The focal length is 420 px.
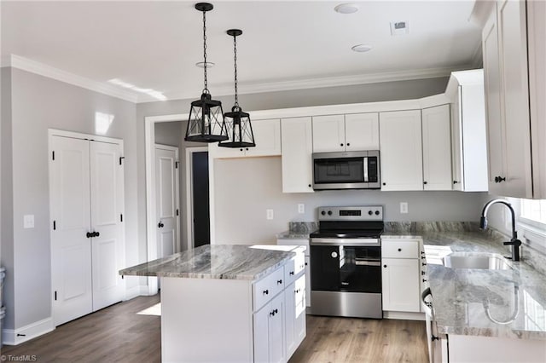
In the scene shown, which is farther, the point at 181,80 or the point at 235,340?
the point at 181,80

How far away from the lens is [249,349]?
8.18 feet

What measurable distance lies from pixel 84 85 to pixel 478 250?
4279mm

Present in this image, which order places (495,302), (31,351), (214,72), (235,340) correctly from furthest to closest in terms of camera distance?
(214,72)
(31,351)
(235,340)
(495,302)

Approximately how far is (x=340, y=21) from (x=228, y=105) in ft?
7.61

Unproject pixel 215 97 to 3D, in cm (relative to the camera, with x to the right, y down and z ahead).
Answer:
(-72, -106, 533)

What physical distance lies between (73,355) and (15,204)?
1470 mm

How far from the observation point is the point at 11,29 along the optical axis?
3285mm

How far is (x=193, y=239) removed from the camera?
6754mm

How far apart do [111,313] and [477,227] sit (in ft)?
13.5

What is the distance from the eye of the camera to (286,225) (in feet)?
16.7

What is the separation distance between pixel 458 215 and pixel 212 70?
9.99 feet

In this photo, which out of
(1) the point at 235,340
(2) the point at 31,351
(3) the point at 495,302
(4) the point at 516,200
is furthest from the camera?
(2) the point at 31,351

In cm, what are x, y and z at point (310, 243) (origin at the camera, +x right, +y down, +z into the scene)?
(40, 65, 444)

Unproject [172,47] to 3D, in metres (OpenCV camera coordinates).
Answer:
(-0.88, -1.18, 3.73)

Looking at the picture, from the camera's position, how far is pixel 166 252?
20.4ft

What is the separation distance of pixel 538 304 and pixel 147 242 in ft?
15.4

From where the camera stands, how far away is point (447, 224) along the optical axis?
4.54 metres

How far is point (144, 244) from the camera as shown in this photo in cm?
555

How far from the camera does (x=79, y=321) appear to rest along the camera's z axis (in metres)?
4.49

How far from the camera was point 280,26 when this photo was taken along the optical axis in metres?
3.33

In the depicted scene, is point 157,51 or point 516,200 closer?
point 516,200

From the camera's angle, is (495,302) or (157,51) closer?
(495,302)
